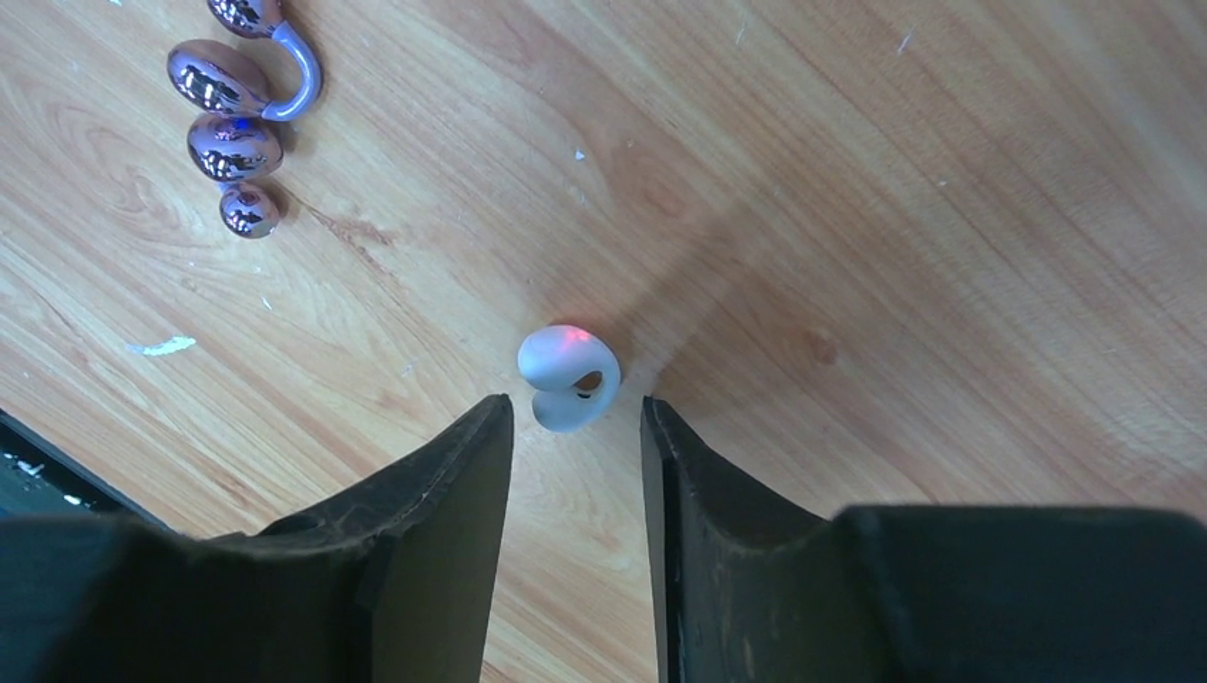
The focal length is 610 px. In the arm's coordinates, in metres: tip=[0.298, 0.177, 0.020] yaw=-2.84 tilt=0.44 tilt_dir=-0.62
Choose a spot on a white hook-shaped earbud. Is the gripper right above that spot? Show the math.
White hook-shaped earbud: at (567, 362)
Spot straight below the gripper: (573, 411)
Gap right in the picture ≈ -0.001 m
Gap up in the picture ≈ 0.014 m
Picture right, in the arm's axes = (cos(yaw), sin(yaw)) = (cos(-2.84), sin(-2.84)) = (-0.955, -0.297)
Picture up, in the arm's axes = (-sin(yaw), cos(yaw)) = (0.297, -0.955)
Move = gap right * picture right + gap up * picture up = -0.001 * (-0.955, -0.297) + 0.014 * (0.297, -0.955) = (0.005, -0.013) m
Goal = tip + move = (0.298, 0.177) + (0.005, -0.013) = (0.303, 0.164) m
Length of the move = sqrt(0.005^2 + (-0.013)^2) = 0.014 m
Lined up (within 0.02 m)? 0.014 < 0.02, so yes
